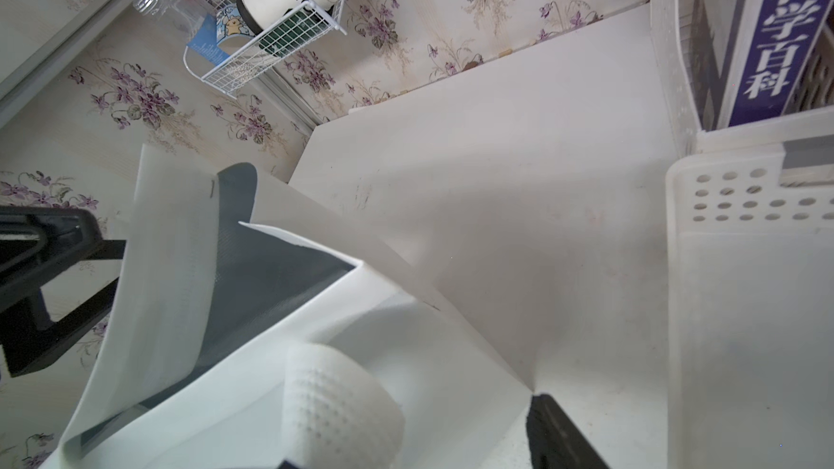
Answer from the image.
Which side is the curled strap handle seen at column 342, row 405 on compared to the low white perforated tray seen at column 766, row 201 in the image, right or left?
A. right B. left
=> B.
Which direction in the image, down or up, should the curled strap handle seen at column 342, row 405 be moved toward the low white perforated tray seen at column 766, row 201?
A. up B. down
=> A.
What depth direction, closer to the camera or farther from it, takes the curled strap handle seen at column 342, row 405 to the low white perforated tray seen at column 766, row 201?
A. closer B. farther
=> B.
